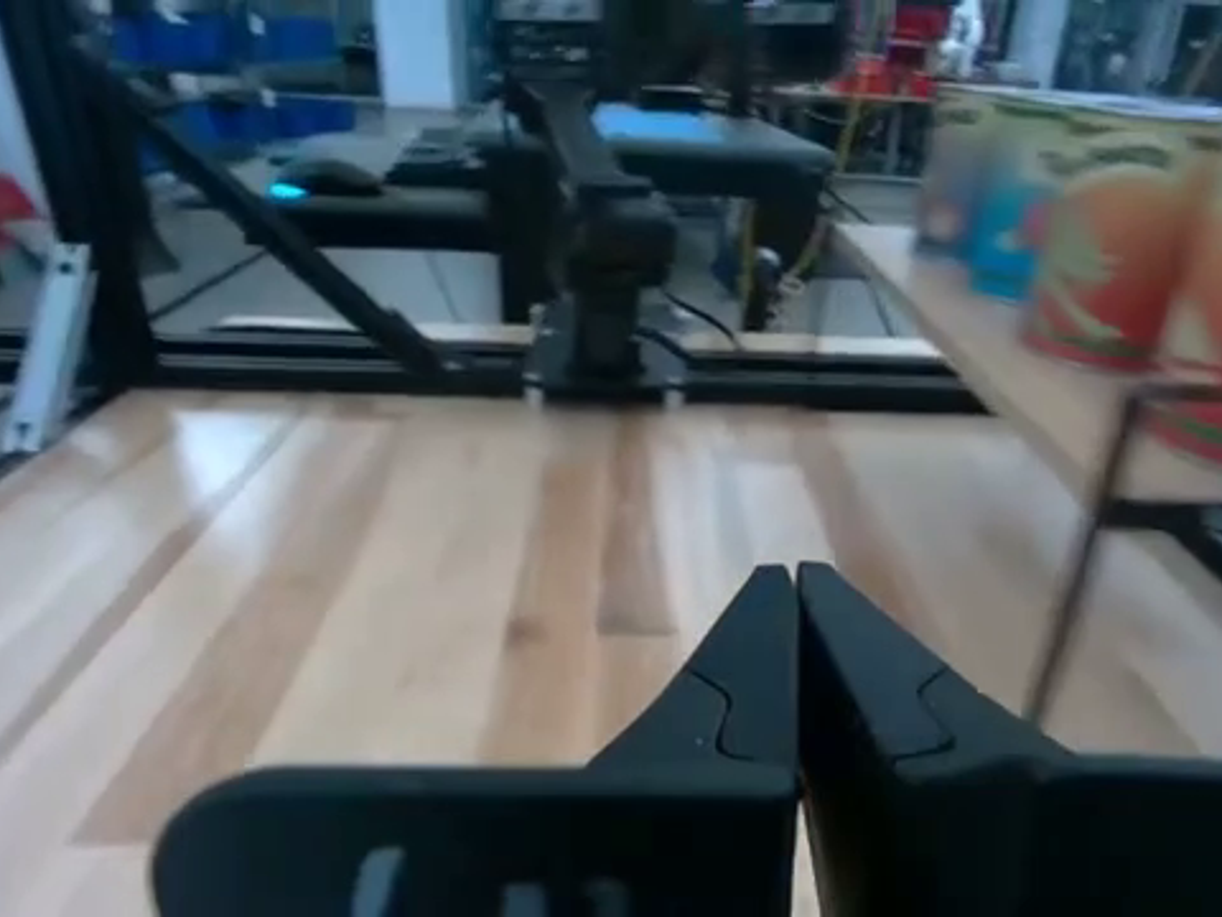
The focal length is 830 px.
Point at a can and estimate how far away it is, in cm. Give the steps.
Pixel: (1141, 156)
Edge pixels: (1079, 363), (1152, 109)
Size in the image = √((1152 − 1079)² + (363 − 109)²) = 264 px
Actual size ≈ 9.9 cm
Distance from the camera = focal length × actual size ÷ size in the image = 830 × 9.9 ÷ 264 = 31.1 cm
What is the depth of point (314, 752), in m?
0.330
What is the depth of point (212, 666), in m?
0.370
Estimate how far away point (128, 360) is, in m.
0.618
